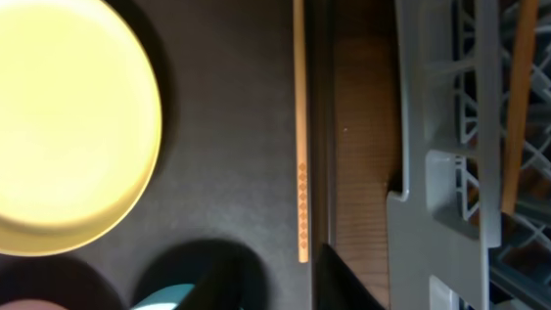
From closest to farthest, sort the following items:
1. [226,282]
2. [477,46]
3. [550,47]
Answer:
[226,282]
[477,46]
[550,47]

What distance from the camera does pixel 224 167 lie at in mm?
225

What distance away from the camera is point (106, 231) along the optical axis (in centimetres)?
21.2

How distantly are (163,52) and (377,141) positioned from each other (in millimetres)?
160

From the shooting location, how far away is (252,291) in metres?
0.235

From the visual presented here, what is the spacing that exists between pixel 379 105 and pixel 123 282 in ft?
0.742

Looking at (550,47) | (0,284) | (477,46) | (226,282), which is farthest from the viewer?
(0,284)

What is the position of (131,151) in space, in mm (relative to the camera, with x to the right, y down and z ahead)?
(-100, -3, 219)

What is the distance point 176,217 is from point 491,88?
0.201m

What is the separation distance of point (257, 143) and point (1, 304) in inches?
8.99

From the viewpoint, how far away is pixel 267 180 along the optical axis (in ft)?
0.742

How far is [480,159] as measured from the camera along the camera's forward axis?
13.3cm

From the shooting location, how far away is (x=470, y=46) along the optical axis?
207 millimetres

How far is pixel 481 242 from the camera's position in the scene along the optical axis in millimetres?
134

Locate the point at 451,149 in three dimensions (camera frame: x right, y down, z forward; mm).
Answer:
(89, -3, 161)

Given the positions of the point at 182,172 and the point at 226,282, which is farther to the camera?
the point at 182,172

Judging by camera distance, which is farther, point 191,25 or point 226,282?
point 191,25

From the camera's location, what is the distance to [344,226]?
0.231 metres

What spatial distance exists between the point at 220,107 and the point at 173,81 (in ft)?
0.120

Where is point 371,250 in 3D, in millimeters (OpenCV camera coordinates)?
(71, 71, 234)

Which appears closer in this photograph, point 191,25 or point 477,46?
point 477,46

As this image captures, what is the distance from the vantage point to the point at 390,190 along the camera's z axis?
0.752 ft

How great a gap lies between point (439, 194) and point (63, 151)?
0.802ft
